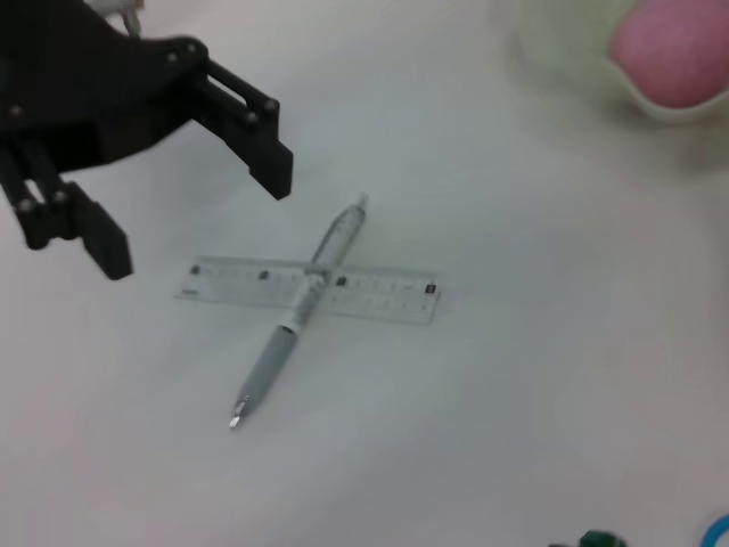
The spot at pixel x=592, y=523 or the spot at pixel x=490, y=29: which one is farther away from the camera?
the spot at pixel x=490, y=29
The spot at pixel x=338, y=42 vs the spot at pixel x=270, y=348, which is nearer the lens?
the spot at pixel x=270, y=348
Depth to the spot at pixel x=647, y=419, please.
roughly 29.3 centimeters
Range to the spot at pixel x=293, y=261?
roughly 38.9 centimeters
Given 20 centimeters, is the spot at pixel x=215, y=143 nearer the camera than that? Reply YES or NO.
NO
